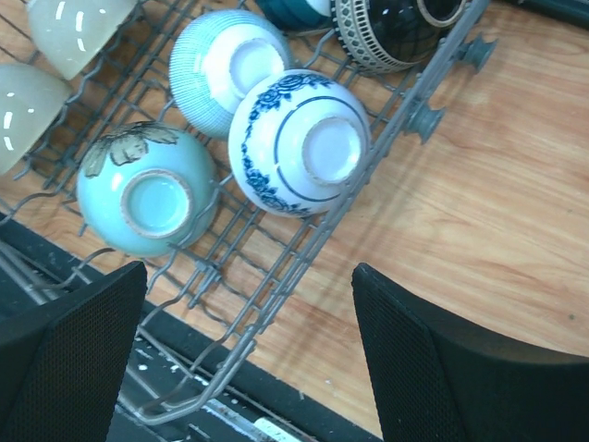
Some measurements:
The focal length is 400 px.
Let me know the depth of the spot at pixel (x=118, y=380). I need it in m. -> Its depth is about 0.120 m.
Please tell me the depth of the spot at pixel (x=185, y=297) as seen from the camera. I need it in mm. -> Around 366 mm.
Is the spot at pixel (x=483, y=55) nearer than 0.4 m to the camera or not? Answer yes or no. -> Yes.
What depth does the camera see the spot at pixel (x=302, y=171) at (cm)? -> Roughly 27.7 cm.
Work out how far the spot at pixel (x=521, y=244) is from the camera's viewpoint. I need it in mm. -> I'd say 331 mm.
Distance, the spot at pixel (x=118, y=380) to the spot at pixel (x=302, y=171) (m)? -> Approximately 0.188 m.
